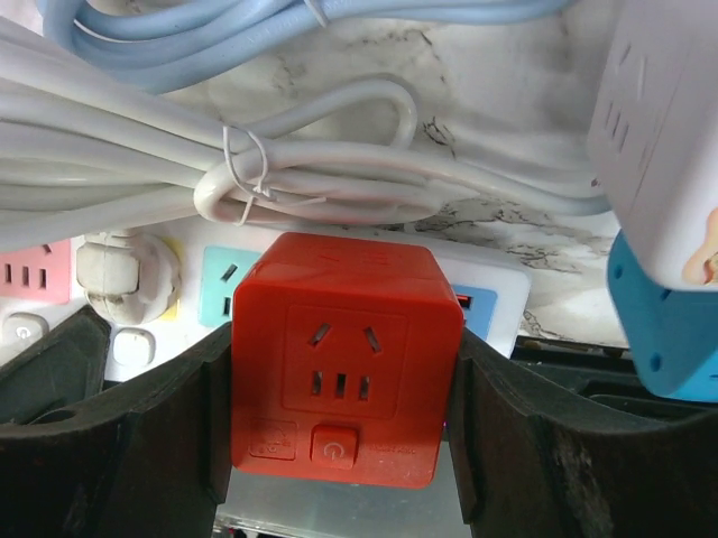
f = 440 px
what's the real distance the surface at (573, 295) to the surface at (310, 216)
14.7cm
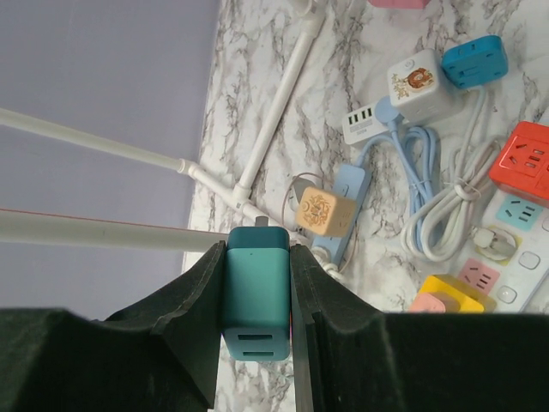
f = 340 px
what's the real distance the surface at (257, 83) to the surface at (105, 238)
49.8cm
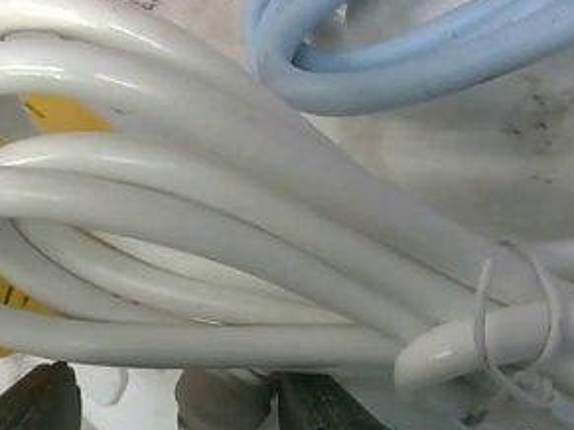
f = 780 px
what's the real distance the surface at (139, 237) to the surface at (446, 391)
5.5cm
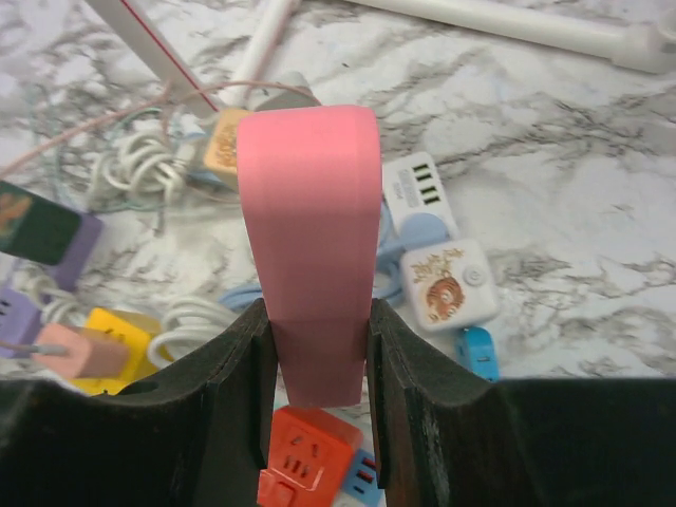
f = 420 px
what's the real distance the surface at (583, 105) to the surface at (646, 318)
19.4cm
